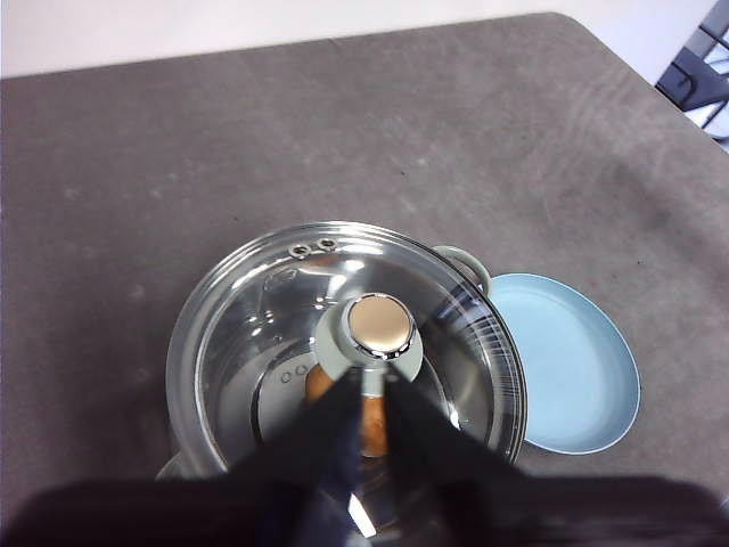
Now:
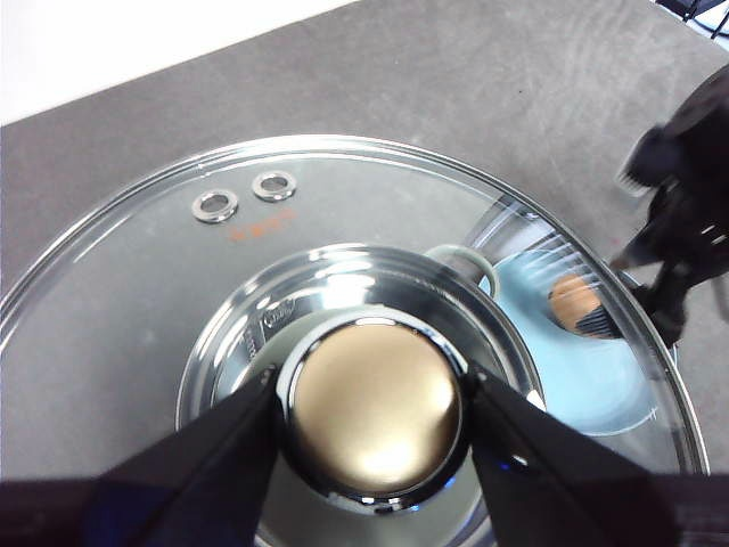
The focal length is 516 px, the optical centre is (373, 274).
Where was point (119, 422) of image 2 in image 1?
[96, 367]
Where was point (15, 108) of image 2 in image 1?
[45, 61]
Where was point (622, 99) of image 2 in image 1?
[614, 161]
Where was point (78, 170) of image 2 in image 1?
[96, 128]
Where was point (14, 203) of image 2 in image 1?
[27, 147]
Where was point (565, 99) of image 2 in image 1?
[563, 152]
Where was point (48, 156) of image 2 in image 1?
[69, 111]
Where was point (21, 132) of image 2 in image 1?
[46, 84]
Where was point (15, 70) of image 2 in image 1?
[55, 24]
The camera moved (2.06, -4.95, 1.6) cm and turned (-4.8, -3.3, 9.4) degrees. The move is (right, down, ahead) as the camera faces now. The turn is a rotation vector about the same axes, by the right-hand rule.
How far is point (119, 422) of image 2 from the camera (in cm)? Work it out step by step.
Same point in image 1: (96, 367)
Lens distortion: small
With the camera's turn undone = (96, 367) rotated by (4.8, 3.3, -9.4) degrees = (151, 361)
Parallax in y = 361 - 422 = -61 px
Pixels from centre = 361 - 274 = 87 px
Depth = (focal length * move down - pixels from centre * move ahead) / parallax = (516 * (-4.95) - 87 * 1.6) / (-61) = (-2554.2 - 139.2) / (-61) = -2693.4 / (-61) = 44.2 cm
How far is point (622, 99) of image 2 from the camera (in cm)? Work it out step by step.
Same point in image 1: (614, 161)
Lens distortion: small
With the camera's turn undone = (614, 161) rotated by (4.8, 3.3, -9.4) degrees = (631, 68)
Parallax in y = 68 - 99 = -31 px
Pixels from centre = 68 - 274 = -206 px
Depth = (focal length * move down - pixels from centre * move ahead) / parallax = (516 * (-4.95) - (-206) * 1.6) / (-31) = (-2554.2 - (-329.6)) / (-31) = -2224.6 / (-31) = 71.8 cm
